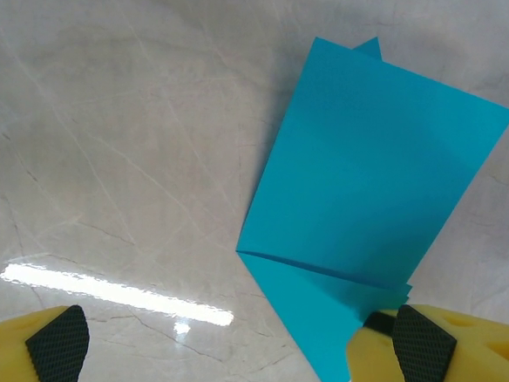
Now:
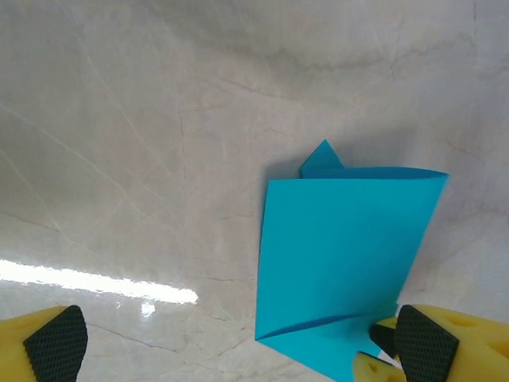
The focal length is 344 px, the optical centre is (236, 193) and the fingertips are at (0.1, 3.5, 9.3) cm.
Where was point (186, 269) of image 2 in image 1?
[236, 285]
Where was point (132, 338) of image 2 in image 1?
[185, 345]
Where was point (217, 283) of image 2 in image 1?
[262, 300]
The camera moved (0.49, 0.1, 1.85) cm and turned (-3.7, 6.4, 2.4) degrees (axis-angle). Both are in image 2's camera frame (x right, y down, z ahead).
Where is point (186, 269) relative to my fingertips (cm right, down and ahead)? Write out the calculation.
Same point in image 1: (236, 285)
Lens distortion: small
Corrected for the turn = (236, 285) rotated by (3.7, -6.4, -2.4) degrees = (201, 263)
Shift in x = 201 - 186 = 15 px
Pixels from centre = 201 - 236 = -35 px
Depth = (focal length * move right - pixels from centre * move ahead) / shift = (344 * 0.49 - (-35) * 1.85) / 15 = (168.56 - (-64.75)) / 15 = 233.31 / 15 = 15.6 cm
Right of the camera = (x - centre x) * depth / focal length = (186 - 236) * 15.6 / 344 = -2.3 cm
Down from the camera = (y - centre y) * depth / focal length = (269 - 193) * 15.6 / 344 = 3.4 cm
From the fingertips = (right, down, depth) - fingertips = (-2.3, 3.4, 15.6) - (0.1, 3.5, 9.3) = (-2.4, -0.1, 6.3) cm
Between the fingers? no
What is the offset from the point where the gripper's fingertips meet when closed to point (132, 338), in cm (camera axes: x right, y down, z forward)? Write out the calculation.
Same point in image 1: (185, 345)
Lens distortion: small
Corrected for the turn = (185, 345) rotated by (3.7, -6.4, -2.4) degrees = (153, 325)
Shift in x = 153 - 132 = 21 px
Pixels from centre = 153 - 236 = -83 px
Depth = (focal length * move right - pixels from centre * move ahead) / shift = (344 * 0.49 - (-83) * 1.85) / 21 = (168.56 - (-153.55)) / 21 = 322.11 / 21 = 15.3 cm
Right of the camera = (x - centre x) * depth / focal length = (132 - 236) * 15.3 / 344 = -4.6 cm
Down from the camera = (y - centre y) * depth / focal length = (338 - 193) * 15.3 / 344 = 6.4 cm
From the fingertips = (right, down, depth) - fingertips = (-4.6, 6.4, 15.3) - (0.1, 3.5, 9.3) = (-4.7, 2.9, 6.0) cm
Between the fingers? no
